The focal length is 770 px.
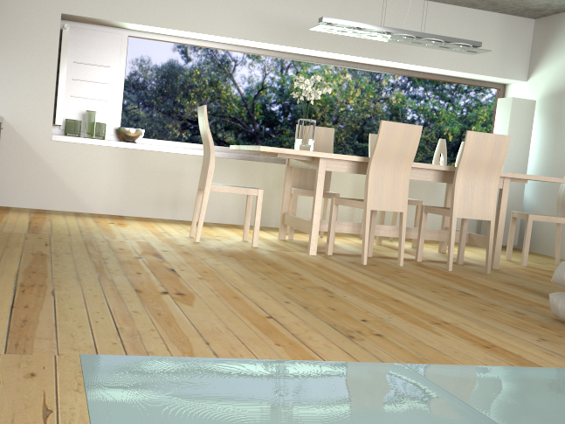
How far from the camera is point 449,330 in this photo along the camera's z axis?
3.41m

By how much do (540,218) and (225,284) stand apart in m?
3.54

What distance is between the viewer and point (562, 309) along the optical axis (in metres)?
3.86

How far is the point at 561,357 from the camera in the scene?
3.12 meters

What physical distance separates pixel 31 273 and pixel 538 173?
5.88m

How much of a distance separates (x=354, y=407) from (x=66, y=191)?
216 inches

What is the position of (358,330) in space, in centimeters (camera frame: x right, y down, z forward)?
(31, 49, 320)

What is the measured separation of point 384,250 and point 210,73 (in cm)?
265

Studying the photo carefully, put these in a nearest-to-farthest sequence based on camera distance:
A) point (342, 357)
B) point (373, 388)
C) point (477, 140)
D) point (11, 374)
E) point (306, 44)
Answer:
point (11, 374), point (373, 388), point (342, 357), point (477, 140), point (306, 44)

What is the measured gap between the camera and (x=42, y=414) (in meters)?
1.83

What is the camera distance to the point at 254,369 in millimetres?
2438

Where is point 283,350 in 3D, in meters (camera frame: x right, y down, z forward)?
(0.00, 0.49, 2.73)

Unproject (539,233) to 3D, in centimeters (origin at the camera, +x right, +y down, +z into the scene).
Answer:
(263, 23, 800)

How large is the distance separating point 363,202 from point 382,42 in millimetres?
2937

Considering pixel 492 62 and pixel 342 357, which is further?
pixel 492 62

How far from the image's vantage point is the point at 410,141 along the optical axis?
553 centimetres

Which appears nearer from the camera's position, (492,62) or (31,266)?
(31,266)

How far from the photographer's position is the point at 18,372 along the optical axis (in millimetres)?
2139

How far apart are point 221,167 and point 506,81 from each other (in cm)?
338

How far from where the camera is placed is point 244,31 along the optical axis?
24.5 ft

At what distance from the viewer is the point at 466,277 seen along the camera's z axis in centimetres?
536

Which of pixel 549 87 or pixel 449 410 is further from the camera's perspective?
pixel 549 87

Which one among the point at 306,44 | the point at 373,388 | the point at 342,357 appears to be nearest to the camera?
the point at 373,388
